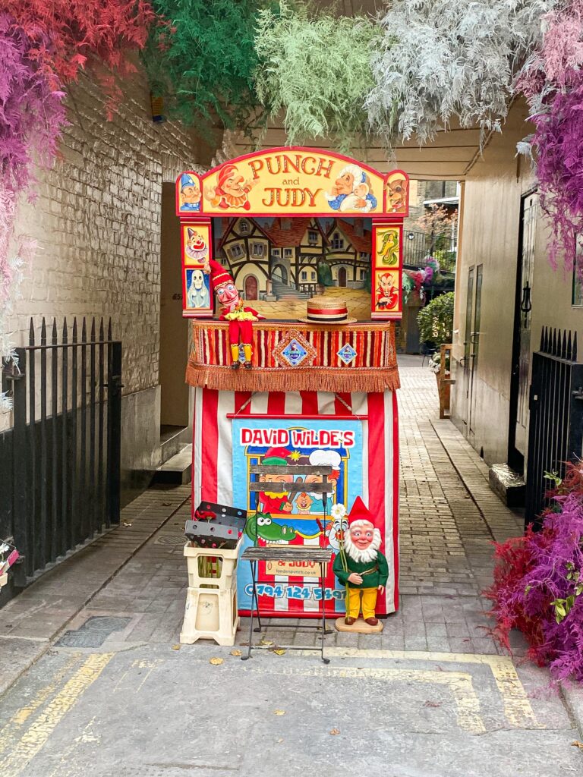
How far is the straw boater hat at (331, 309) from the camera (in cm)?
534.0
